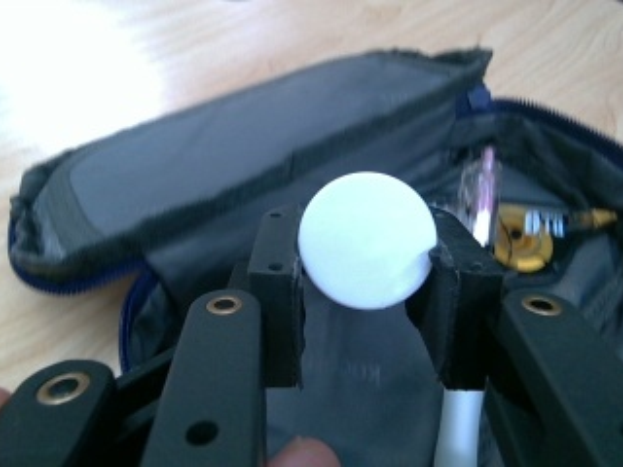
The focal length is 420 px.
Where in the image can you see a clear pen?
(483, 191)

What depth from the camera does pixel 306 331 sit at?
0.159 m

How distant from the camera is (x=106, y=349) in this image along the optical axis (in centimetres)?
15.8

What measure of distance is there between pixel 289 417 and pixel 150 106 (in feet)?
0.612

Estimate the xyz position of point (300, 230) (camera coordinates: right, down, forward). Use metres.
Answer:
(-0.002, -0.001, 0.092)

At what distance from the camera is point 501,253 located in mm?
171

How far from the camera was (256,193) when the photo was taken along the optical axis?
0.152m

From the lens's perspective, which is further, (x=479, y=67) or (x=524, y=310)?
(x=479, y=67)

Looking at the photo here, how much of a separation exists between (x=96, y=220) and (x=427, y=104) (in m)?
0.139

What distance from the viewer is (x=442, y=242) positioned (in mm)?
90

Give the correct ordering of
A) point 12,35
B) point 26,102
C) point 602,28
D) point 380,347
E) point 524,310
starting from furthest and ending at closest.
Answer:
1. point 602,28
2. point 12,35
3. point 26,102
4. point 380,347
5. point 524,310

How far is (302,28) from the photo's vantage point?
29.8 centimetres

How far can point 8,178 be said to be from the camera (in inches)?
8.01

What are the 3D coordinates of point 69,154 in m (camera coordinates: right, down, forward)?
(-0.114, -0.037, 0.198)

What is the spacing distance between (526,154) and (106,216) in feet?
0.629

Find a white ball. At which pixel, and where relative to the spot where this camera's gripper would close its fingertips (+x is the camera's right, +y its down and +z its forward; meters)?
(368,240), offset (0.002, -0.001, -0.022)

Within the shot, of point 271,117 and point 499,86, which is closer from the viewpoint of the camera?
point 271,117

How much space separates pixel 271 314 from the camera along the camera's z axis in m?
0.080

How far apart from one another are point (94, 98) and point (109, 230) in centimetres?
14.3
